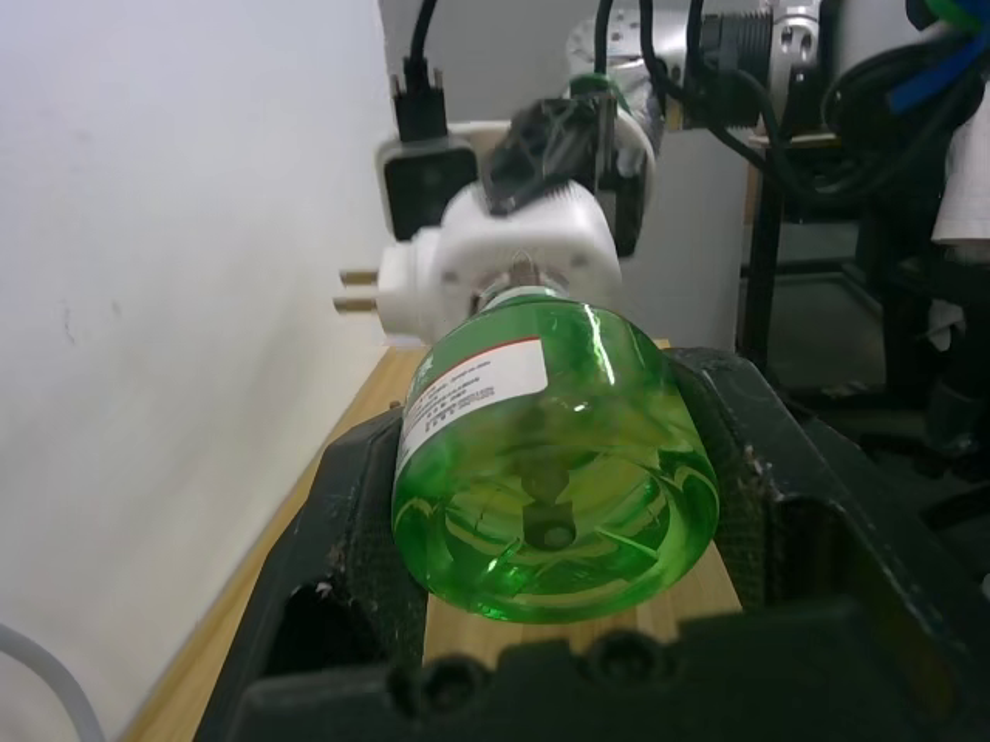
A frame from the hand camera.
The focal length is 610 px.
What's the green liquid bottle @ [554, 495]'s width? 4.1cm
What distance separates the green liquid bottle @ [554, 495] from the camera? 8.0cm
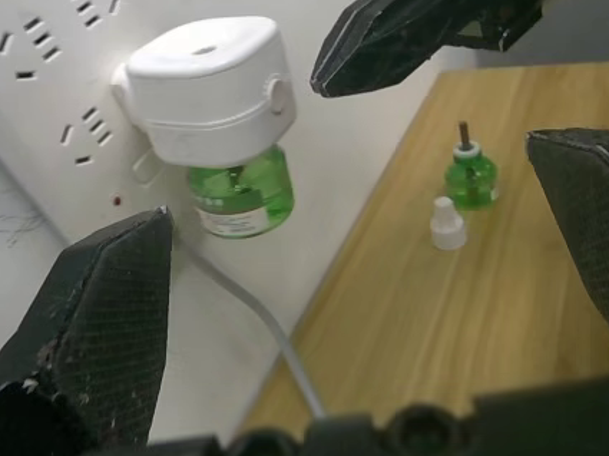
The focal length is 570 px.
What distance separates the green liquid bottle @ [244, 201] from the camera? 22.7cm
